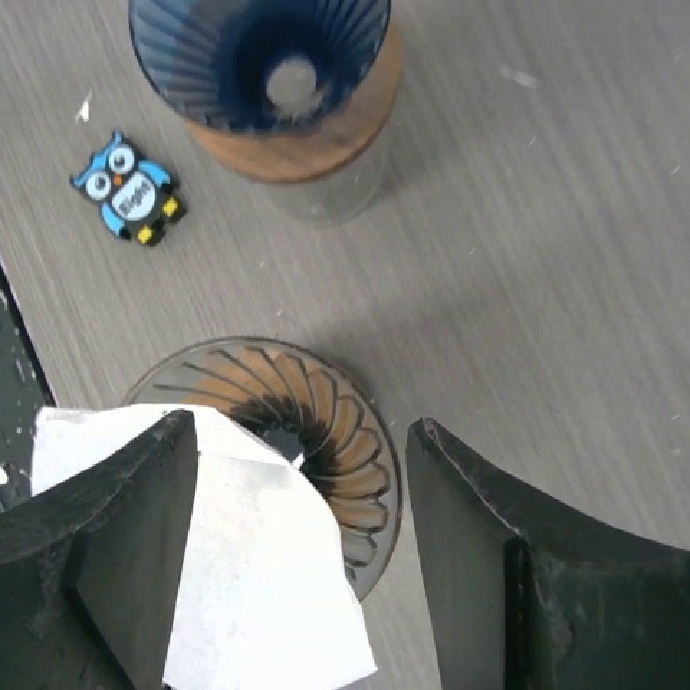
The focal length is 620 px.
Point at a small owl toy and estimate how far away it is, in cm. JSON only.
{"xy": [124, 183], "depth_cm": 41.1}
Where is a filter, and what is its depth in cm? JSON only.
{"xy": [255, 63], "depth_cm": 28.1}
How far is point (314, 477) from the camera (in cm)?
22.8
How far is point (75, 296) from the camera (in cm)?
43.7
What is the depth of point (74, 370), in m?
0.438
